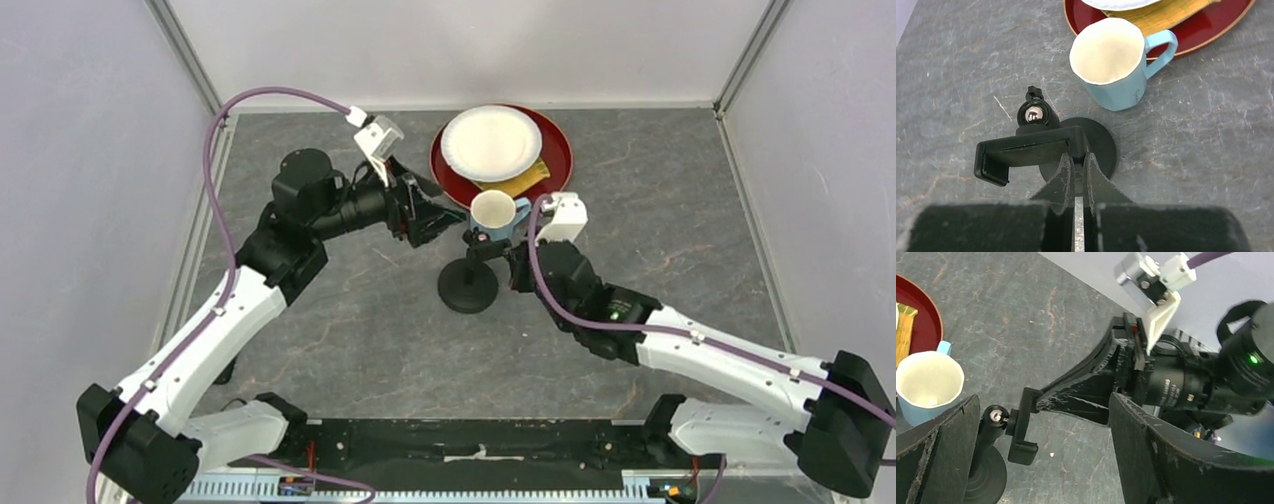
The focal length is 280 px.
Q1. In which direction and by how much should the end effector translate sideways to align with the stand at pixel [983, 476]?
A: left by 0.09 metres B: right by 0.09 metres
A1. A: left by 0.09 metres

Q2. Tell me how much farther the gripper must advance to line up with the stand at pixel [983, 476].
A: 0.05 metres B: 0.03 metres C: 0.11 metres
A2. A: 0.05 metres

